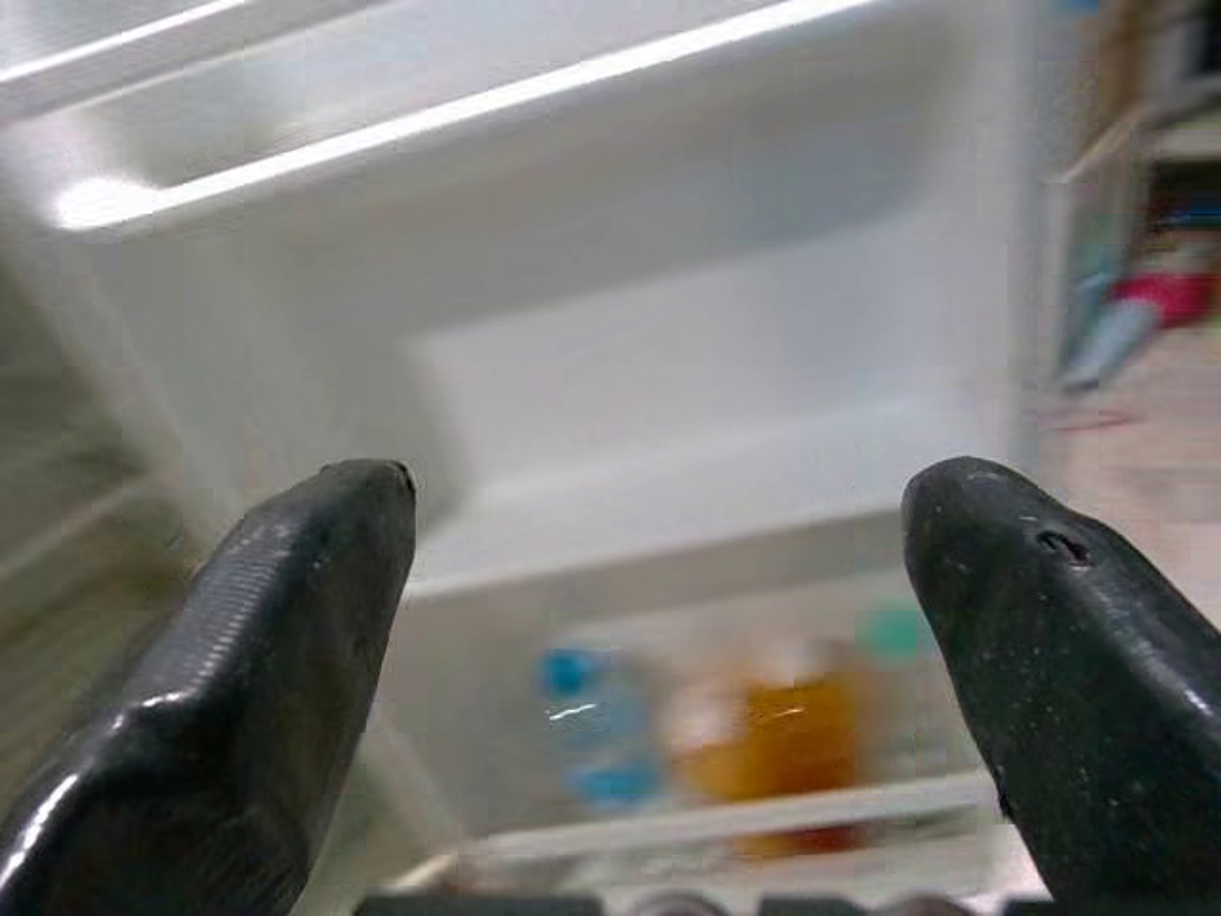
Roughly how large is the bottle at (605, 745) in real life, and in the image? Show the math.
Real size ≈ 11.6 cm
Edges: (585, 647), (620, 813)
Size in pixels = √((620 − 585)² + (813 − 647)²) = 170 px
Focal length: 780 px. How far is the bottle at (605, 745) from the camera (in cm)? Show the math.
Depth = focal length × real size ÷ size in pixels = 780 × 11.6 ÷ 170 = 53.2 cm
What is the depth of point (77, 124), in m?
0.29
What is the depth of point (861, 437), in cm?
39.2
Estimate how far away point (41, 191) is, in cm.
29.0
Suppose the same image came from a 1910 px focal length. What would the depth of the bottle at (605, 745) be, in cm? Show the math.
Depth = focal length × real size ÷ size in pixels = 1910 × 11.6 ÷ 170 = 130.3 cm
